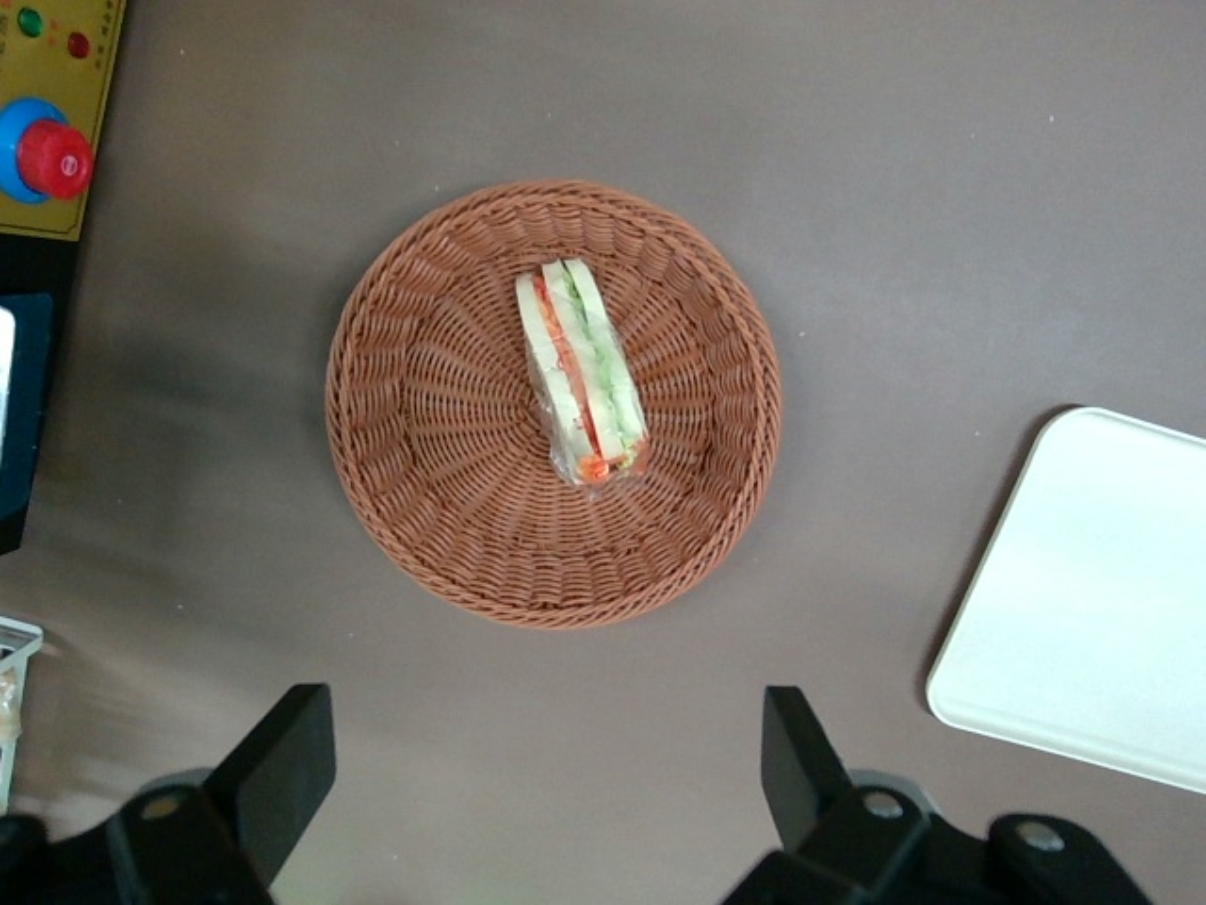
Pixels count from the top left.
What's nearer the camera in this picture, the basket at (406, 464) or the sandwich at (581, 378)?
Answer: the sandwich
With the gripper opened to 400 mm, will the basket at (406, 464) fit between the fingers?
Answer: yep
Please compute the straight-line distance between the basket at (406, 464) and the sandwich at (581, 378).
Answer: 6.6 in
